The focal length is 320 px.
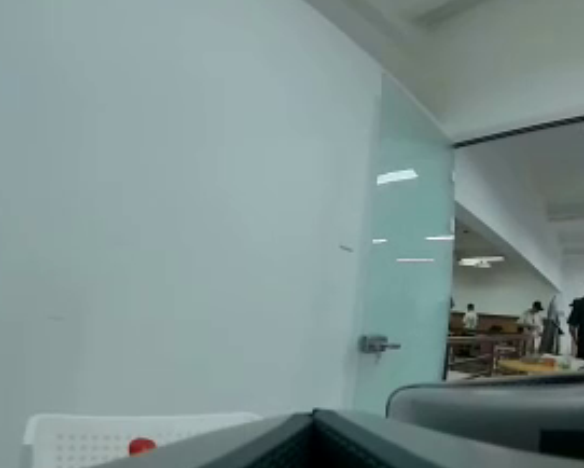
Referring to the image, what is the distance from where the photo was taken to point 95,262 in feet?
2.680

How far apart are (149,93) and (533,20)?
2.497 meters

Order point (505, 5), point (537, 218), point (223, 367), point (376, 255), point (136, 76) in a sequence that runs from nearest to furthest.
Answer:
point (136, 76) < point (223, 367) < point (376, 255) < point (505, 5) < point (537, 218)

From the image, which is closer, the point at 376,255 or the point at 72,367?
the point at 72,367

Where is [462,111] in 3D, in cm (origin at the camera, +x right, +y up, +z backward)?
(119.2, 88.6, -206.9)

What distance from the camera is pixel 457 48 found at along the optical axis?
2.160 meters

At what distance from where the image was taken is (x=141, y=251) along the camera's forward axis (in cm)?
89.9

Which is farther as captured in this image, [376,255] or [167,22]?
[376,255]

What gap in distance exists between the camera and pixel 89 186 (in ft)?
2.684

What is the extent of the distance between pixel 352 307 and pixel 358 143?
2.572 ft

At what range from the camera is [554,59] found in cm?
160.7

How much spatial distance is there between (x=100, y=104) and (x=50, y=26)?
0.286 meters

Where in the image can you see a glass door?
(410,270)

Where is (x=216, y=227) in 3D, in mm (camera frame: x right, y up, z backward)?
(-246, 22, -1053)

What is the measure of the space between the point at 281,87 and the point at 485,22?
6.437 ft

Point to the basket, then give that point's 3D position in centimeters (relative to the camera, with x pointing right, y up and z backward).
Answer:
(80, 441), at (-29.4, -27.8, -35.7)

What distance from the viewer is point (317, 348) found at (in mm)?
1297

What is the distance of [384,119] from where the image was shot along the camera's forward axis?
62.51 inches

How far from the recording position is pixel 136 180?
0.901 metres
